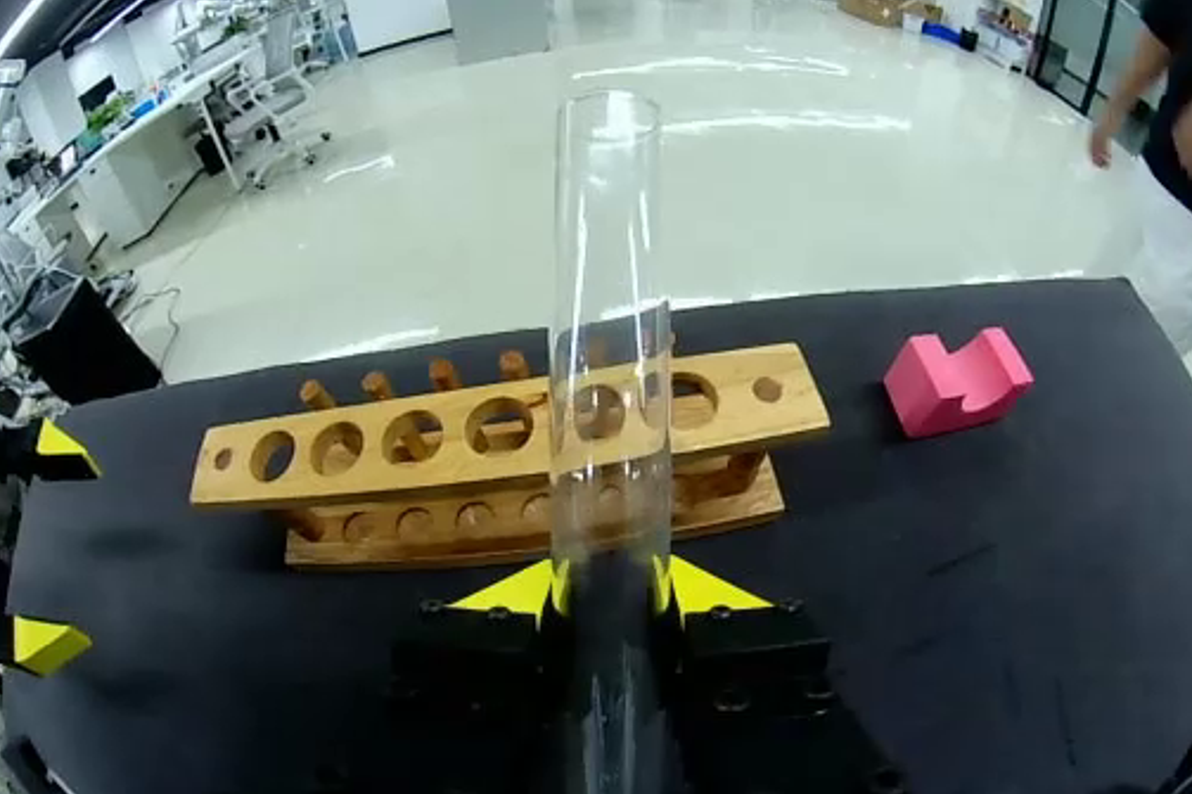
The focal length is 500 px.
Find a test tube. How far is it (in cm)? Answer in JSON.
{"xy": [612, 356], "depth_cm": 9.9}
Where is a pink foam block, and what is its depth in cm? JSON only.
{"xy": [944, 392], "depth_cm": 21.2}
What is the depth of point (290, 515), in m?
0.177
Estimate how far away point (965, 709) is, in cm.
15.0
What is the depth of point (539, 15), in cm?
271.2
